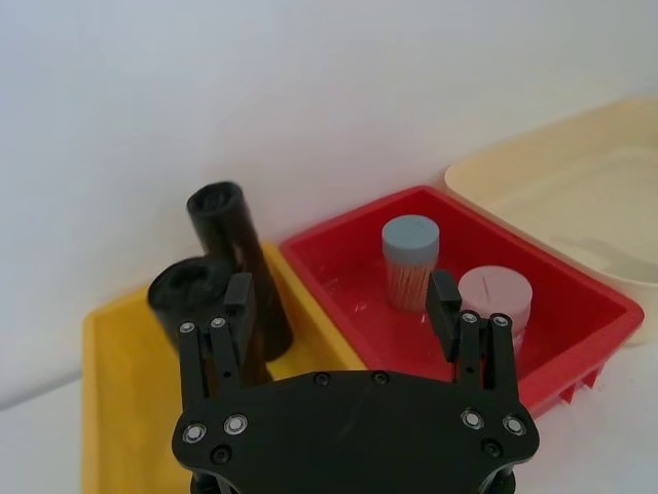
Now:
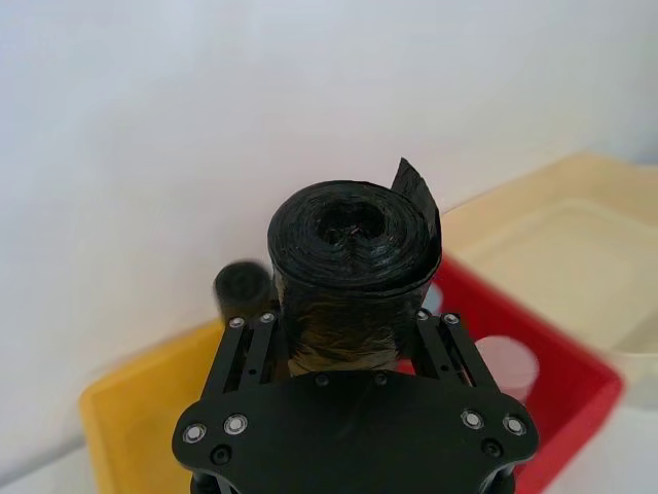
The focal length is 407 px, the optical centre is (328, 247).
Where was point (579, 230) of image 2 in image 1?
[631, 178]
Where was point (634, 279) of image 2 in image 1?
out of view
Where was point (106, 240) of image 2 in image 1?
[92, 161]
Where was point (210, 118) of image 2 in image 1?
[183, 42]
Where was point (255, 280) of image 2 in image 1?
[227, 196]
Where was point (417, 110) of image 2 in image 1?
[416, 38]
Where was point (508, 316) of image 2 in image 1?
[517, 250]
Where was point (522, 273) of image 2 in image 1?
[556, 222]
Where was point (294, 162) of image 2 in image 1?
[279, 91]
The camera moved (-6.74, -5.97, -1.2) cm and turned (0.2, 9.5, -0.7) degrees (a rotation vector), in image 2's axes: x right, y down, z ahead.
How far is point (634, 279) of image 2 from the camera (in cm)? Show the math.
In image 1: out of view, so can't triangulate
Depth by eye ≈ 52.1 cm
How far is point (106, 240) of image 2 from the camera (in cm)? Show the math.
In image 1: (92, 161)
Lens distortion: small
Corrected for the turn = (92, 161) rotated by (-0.2, -9.5, 0.7) degrees = (-7, 148)
Shift in x = -7 - 106 = -113 px
Pixels from centre = -7 - 328 = -335 px
Depth = (focal length × move right - pixels from centre × move ahead) / shift = (407 × (-6.74) - (-335) × (-1.2)) / (-113) = (-2743.18 - 402) / (-113) = -3145.18 / (-113) = 27.8 cm
